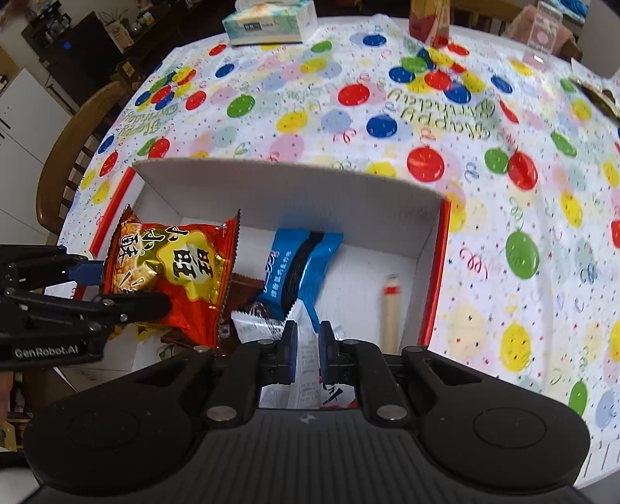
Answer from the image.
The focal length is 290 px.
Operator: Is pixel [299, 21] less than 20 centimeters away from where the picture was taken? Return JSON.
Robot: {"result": false}
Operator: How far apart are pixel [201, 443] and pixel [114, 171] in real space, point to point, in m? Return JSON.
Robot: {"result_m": 0.495}
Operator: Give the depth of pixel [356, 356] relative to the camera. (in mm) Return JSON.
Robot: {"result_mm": 88}
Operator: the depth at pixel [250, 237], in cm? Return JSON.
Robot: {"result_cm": 30.3}
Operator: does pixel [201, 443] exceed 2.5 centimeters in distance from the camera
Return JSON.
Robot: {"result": true}
